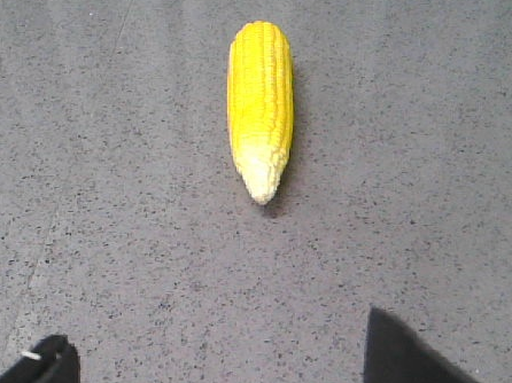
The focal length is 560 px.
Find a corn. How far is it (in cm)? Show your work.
Position in the image: (260, 59)
Edge pixels: (227, 113), (293, 113)
Apparent span = 293 - 227 = 66 px
Actual span: about 4.6 cm
Distance from the camera = focal length * actual span / apparent span = 560 * 4.6 / 66 = 39.0 cm
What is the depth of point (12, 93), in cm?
47.7
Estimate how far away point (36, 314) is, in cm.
32.4
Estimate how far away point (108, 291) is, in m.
0.334
